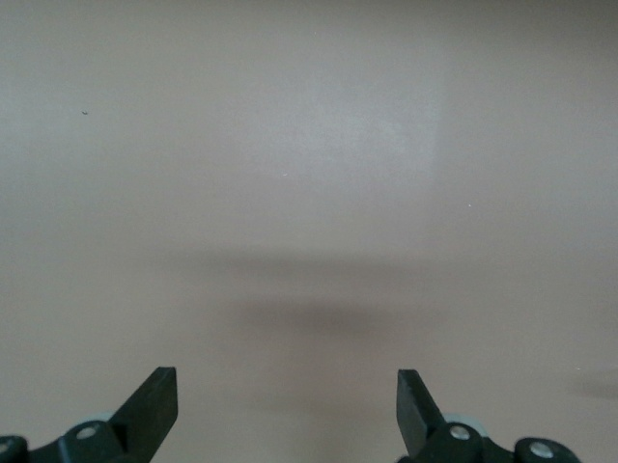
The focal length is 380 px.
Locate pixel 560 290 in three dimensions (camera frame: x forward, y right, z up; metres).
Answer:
(0.555, 0.372, -0.083)

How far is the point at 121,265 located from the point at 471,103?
0.570 metres

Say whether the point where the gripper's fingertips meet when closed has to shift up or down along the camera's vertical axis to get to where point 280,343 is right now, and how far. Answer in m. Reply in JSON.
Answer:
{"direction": "down", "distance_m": 0.107}

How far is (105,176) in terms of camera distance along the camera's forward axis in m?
0.556

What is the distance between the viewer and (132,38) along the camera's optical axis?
20.71 inches

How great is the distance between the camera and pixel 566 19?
1.645ft

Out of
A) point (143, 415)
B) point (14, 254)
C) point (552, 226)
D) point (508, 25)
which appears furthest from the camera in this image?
point (14, 254)

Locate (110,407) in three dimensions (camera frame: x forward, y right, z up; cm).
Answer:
(61.0, -33.1, -28.3)

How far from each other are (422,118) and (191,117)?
1.083ft

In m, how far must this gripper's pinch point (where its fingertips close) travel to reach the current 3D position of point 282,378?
0.459

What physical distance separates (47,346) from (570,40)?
0.900 metres

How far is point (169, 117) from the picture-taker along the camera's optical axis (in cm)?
54.0

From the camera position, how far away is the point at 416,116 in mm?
527

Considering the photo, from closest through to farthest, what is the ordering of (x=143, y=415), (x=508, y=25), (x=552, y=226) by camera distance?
1. (x=143, y=415)
2. (x=508, y=25)
3. (x=552, y=226)

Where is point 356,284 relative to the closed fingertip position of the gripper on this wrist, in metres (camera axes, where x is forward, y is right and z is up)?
(0.401, 0.078, -0.011)

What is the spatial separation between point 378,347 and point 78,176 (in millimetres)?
524

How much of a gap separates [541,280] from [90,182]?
69.1 centimetres

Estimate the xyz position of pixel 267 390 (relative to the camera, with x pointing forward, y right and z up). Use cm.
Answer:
(59.5, -7.0, -24.7)

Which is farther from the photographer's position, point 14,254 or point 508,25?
point 14,254

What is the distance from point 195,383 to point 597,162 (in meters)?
0.688

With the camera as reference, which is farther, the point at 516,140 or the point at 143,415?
the point at 516,140

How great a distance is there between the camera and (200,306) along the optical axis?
57.9 cm

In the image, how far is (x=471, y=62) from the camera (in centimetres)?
51.4

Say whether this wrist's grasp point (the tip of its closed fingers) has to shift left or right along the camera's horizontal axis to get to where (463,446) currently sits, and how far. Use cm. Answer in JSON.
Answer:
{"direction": "right", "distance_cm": 5.1}

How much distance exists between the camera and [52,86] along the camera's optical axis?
0.540 m

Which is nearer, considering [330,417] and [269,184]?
[269,184]

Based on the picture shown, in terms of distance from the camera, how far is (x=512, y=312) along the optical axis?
1.846 ft
